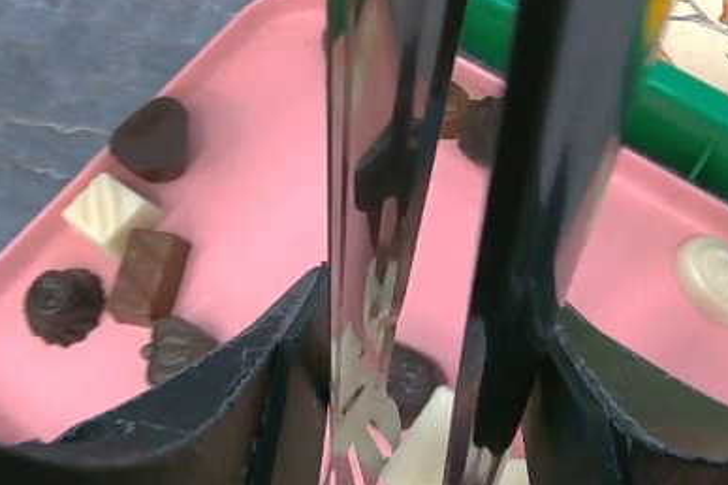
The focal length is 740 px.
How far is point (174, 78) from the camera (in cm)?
30.9
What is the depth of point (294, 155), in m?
0.303
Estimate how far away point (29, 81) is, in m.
0.329
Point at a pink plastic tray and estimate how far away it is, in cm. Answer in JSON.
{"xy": [245, 203], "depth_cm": 29.4}
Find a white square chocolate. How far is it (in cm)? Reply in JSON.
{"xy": [108, 209], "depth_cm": 28.0}
